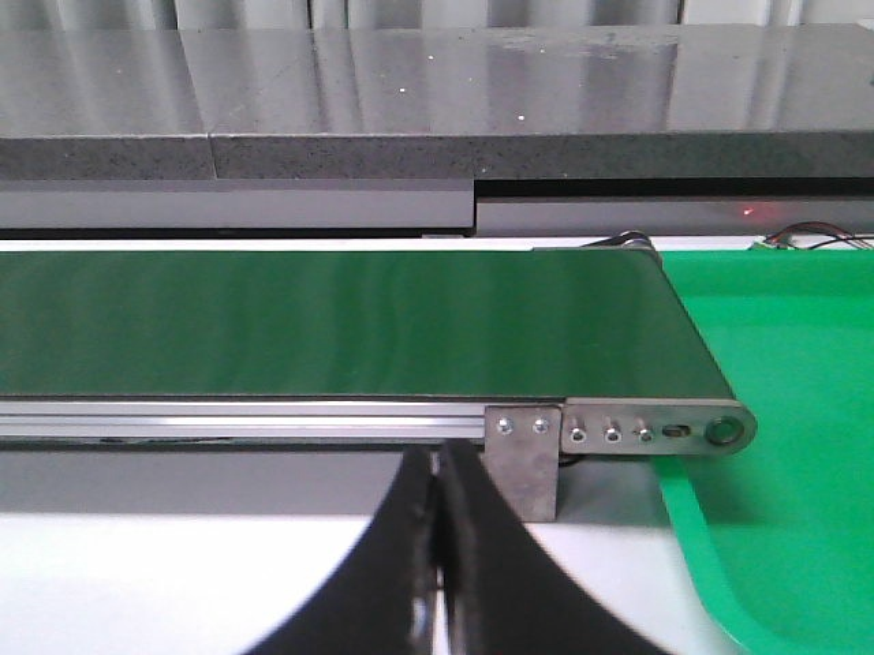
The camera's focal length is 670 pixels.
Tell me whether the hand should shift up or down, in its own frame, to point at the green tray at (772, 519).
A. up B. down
B. down
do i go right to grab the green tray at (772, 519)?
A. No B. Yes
B. Yes
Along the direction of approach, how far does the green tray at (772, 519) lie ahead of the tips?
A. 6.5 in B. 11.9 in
A. 6.5 in
